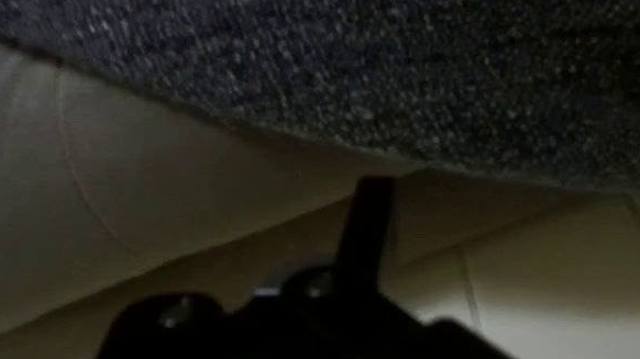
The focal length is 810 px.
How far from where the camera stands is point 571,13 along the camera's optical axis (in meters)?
0.23

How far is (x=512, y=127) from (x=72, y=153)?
0.15 m

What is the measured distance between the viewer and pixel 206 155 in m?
0.28

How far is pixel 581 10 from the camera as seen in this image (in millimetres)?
224

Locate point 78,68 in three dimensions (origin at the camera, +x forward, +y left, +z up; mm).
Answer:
(276, 76, 37)

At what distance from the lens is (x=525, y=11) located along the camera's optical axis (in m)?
0.23

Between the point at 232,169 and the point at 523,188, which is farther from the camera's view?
the point at 523,188

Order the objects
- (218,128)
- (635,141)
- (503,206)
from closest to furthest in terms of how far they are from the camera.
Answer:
(635,141) → (218,128) → (503,206)

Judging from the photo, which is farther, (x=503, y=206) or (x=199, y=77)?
(x=503, y=206)

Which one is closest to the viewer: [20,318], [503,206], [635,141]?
[635,141]

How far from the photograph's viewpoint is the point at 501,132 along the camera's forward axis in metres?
0.23

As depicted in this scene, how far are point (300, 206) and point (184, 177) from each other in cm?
4.2

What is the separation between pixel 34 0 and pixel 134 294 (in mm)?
131

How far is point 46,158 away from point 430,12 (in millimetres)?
137

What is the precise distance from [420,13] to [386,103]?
0.03m

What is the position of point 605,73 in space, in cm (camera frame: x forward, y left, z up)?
(23.1, -8.5, 3.2)

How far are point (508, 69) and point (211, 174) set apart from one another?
107mm

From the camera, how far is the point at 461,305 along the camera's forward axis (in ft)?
1.18

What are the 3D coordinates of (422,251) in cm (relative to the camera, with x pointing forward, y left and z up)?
(38.2, -4.9, -3.4)

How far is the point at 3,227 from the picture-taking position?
0.974ft

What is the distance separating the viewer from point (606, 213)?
1.142ft

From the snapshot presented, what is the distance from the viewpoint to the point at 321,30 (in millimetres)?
245

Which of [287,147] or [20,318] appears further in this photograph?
[20,318]
